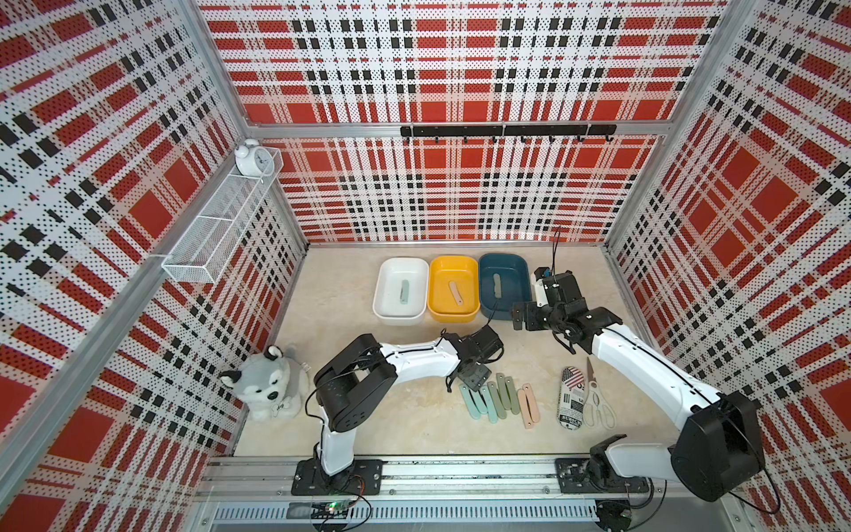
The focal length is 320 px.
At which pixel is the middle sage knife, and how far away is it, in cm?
(502, 392), 87.1 cm
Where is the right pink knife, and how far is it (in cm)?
(531, 419), 82.6 cm
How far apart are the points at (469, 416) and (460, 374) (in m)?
0.247
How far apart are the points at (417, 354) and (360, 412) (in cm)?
13.4
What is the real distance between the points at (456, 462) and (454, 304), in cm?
45.1
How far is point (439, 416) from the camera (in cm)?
84.2
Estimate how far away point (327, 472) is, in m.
0.614
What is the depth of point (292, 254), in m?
1.226
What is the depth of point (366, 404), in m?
0.472
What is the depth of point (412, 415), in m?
0.845
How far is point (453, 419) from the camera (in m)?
0.839
